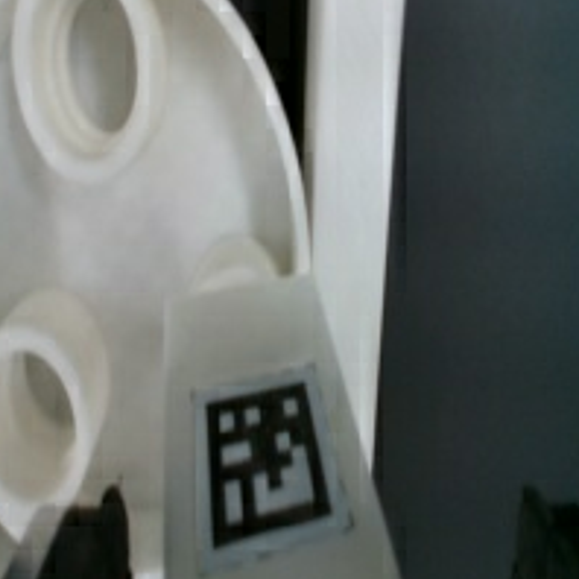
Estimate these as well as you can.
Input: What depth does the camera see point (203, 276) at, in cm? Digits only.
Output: 13.7
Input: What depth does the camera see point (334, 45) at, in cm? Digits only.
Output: 11.4
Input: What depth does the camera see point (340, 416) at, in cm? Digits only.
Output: 9.0
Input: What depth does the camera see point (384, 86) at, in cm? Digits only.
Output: 11.6
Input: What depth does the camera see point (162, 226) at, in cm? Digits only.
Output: 14.0
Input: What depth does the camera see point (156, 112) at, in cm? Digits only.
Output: 12.5
